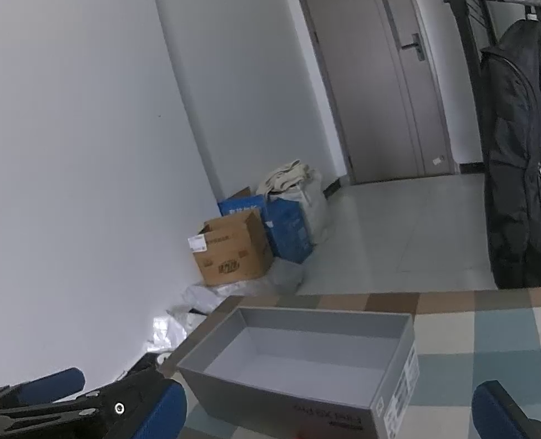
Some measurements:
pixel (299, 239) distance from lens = 1.59 meters
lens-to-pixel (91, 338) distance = 0.98 meters
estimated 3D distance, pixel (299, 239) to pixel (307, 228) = 0.11 meters
